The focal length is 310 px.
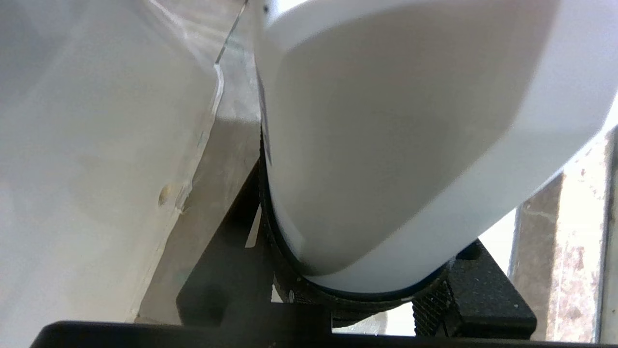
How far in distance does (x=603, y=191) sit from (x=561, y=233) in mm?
67

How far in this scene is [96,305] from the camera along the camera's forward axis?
21.6 centimetres

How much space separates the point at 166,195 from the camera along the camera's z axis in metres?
0.254

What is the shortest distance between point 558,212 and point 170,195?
34.1 centimetres

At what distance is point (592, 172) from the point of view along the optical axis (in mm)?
297

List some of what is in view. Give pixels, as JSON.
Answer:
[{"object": "cleaner", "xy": [386, 144]}]

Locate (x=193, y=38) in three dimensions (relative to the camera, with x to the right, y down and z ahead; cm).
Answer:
(-11.3, -13.2, 29.9)

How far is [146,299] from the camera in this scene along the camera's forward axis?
25.0 centimetres

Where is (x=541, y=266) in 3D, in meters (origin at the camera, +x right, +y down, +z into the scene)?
(0.197, 0.077, 0.264)

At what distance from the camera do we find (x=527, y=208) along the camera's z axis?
0.278m

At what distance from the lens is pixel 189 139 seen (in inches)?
10.57

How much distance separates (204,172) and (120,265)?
3.82 inches

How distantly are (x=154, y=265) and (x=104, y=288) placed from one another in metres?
0.040

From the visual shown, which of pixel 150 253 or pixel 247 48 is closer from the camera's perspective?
pixel 150 253

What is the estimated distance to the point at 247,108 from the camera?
29.4 cm

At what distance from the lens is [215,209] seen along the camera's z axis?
274mm
